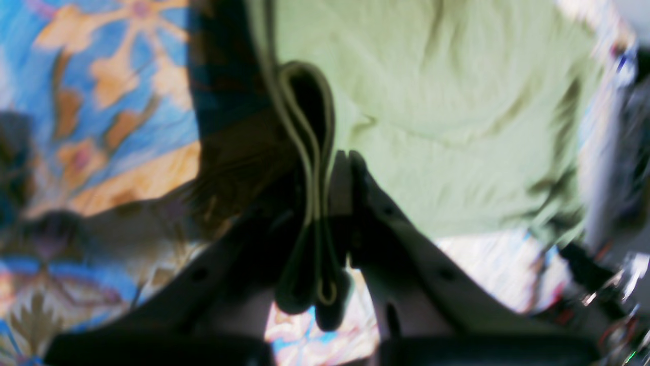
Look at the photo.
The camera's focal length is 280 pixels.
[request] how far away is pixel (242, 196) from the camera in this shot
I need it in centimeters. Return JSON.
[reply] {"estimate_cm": 12.5}
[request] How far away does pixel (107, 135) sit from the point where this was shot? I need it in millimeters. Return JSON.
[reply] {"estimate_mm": 92}
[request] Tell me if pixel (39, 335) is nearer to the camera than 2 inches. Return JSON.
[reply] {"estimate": false}
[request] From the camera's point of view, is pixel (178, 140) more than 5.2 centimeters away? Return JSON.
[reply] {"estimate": true}
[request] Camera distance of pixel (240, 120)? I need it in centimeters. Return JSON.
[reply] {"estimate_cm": 11.9}
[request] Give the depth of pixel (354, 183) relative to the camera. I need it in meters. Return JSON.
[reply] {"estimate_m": 0.103}
